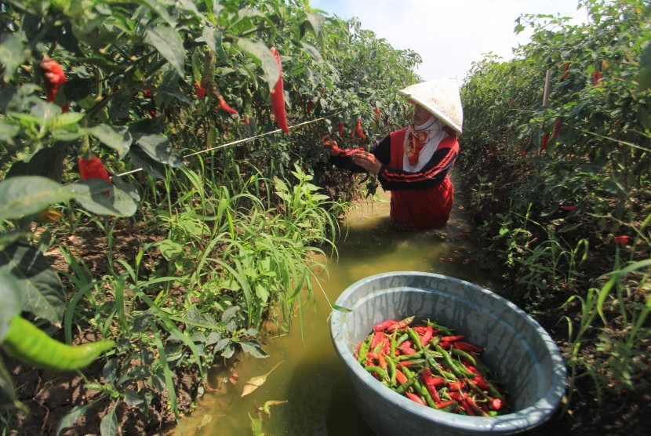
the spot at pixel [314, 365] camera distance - 931 mm.
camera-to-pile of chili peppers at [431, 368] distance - 885 mm.
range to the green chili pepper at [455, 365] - 884 mm.
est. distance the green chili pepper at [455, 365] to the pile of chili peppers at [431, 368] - 53 mm.
